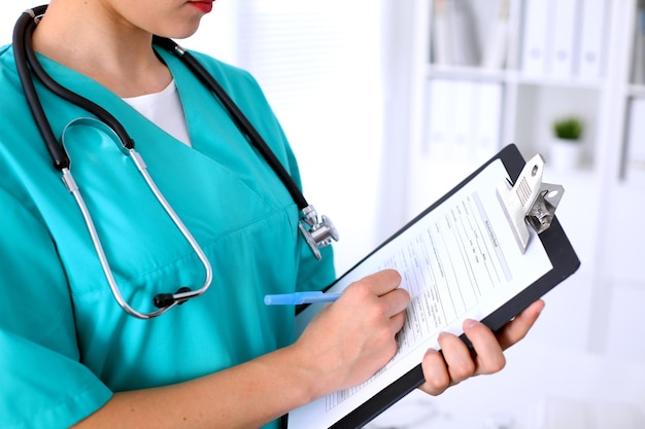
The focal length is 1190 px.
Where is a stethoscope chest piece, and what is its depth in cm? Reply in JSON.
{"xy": [316, 230], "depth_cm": 111.2}
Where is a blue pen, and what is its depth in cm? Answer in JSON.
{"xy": [300, 298], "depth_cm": 100.0}
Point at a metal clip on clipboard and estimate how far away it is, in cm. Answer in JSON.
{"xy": [530, 201], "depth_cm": 90.7}
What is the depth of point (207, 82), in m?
1.137
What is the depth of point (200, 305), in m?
0.986
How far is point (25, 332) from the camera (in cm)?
88.0
